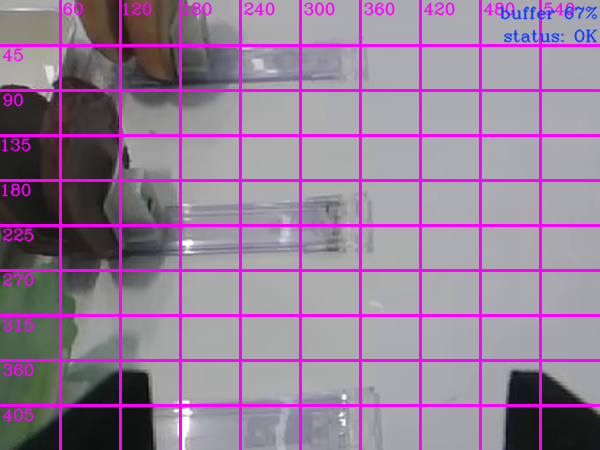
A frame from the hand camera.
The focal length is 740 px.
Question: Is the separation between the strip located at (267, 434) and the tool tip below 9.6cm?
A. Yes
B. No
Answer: B. No

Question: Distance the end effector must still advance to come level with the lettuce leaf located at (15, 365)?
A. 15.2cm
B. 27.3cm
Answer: A. 15.2cm

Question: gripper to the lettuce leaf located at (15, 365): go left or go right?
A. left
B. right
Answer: A. left

